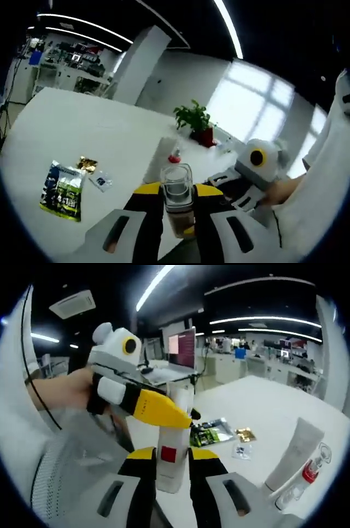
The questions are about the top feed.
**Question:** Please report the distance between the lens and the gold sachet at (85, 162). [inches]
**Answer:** 11 in.

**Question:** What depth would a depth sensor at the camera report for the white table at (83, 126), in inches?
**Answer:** 16 in.

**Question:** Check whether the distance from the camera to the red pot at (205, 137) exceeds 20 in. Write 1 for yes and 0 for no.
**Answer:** 1

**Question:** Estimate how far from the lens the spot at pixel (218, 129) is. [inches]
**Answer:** 95 in.

